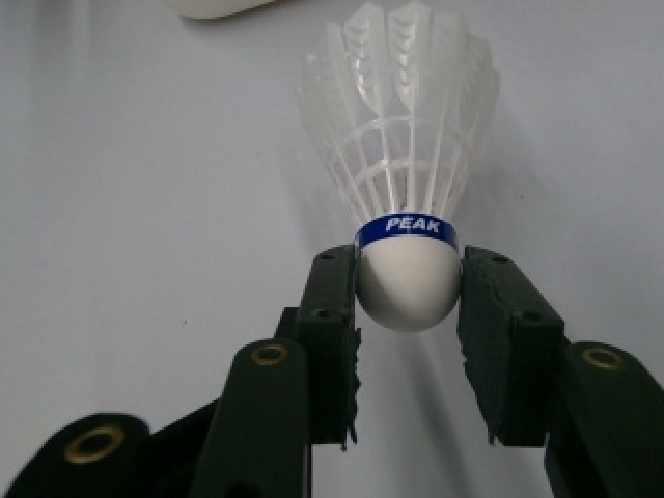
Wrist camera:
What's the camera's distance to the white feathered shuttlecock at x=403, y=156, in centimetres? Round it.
11 centimetres
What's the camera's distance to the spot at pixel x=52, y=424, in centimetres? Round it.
15 centimetres
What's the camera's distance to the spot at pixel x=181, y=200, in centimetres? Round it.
19 centimetres
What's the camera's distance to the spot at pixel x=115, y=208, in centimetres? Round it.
19 centimetres
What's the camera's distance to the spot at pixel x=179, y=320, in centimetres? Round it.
16 centimetres
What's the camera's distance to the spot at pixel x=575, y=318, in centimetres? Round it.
13 centimetres
